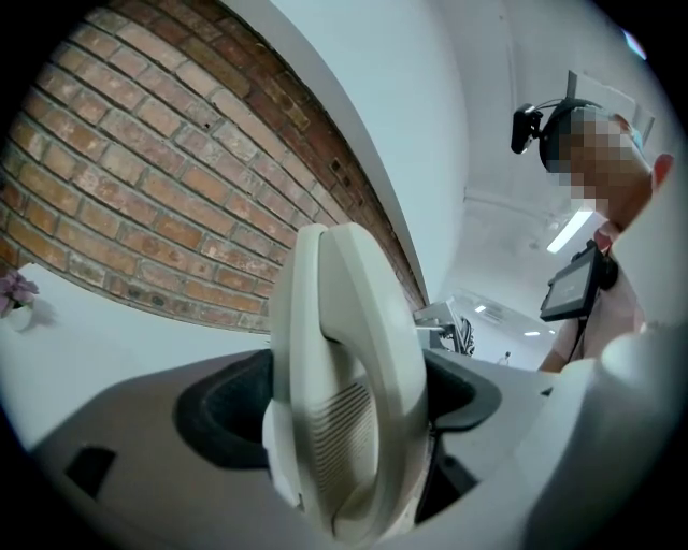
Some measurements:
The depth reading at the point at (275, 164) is 35 centimetres.
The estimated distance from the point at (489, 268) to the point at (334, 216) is 302 centimetres.
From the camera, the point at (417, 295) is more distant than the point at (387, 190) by 138 centimetres.
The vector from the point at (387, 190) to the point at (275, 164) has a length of 39 centimetres.
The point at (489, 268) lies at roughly 223 centimetres from the camera.
